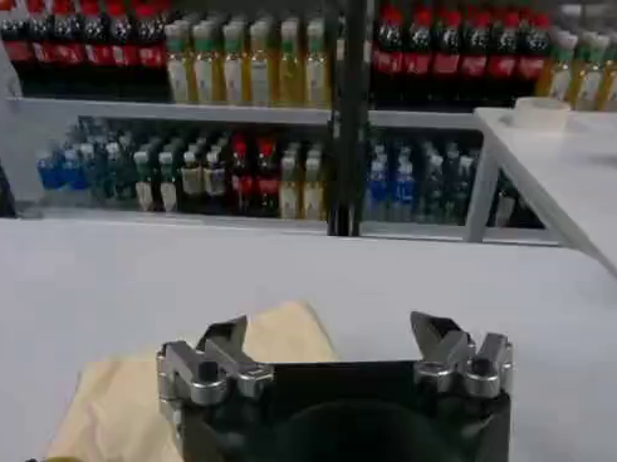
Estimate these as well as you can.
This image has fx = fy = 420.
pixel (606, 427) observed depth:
24.3 centimeters.
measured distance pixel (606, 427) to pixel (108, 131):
146.6 centimeters.
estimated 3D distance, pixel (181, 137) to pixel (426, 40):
79.4 centimeters.
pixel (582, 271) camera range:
38.2 centimeters.
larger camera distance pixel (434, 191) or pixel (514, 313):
Pixel (434, 191).
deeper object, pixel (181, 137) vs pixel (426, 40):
Pixel (181, 137).
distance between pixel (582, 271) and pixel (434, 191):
82.1 centimeters.
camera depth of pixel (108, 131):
136.8 centimeters.
